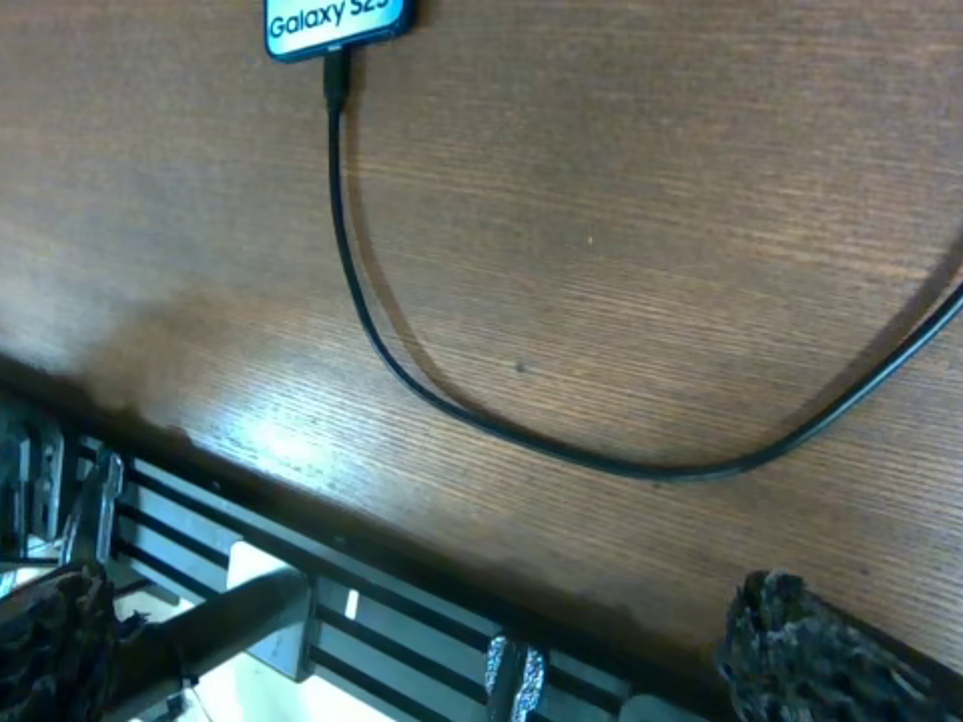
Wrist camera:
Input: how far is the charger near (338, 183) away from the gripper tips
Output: 21.9 centimetres
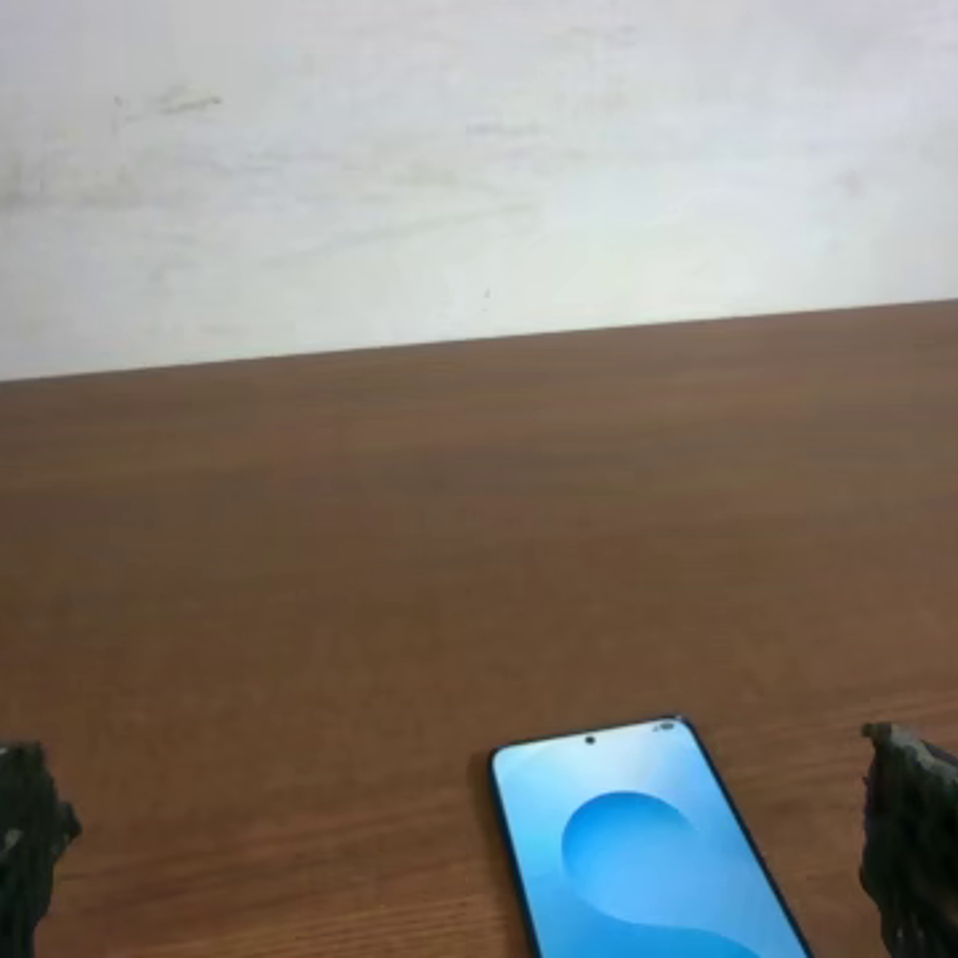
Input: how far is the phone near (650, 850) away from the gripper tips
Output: 20.8 centimetres
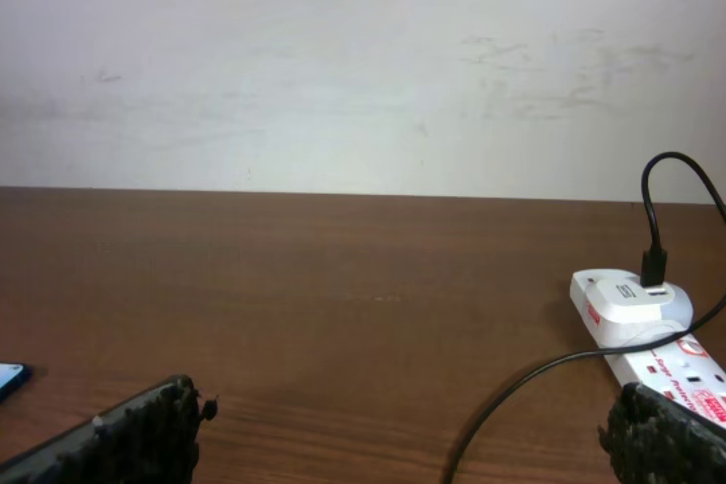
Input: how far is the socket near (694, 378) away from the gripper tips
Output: 27.6 centimetres
